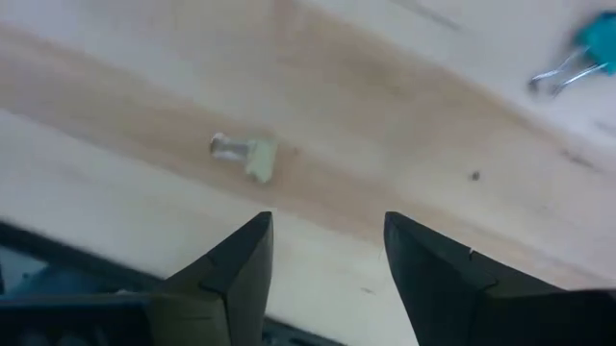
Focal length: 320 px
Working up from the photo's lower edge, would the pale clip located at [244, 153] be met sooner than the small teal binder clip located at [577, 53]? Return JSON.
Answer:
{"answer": "yes"}
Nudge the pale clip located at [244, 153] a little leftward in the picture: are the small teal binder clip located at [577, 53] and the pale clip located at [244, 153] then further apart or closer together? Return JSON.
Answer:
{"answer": "further apart"}
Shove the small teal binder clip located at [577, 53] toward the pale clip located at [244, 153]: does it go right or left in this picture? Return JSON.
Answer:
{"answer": "left"}
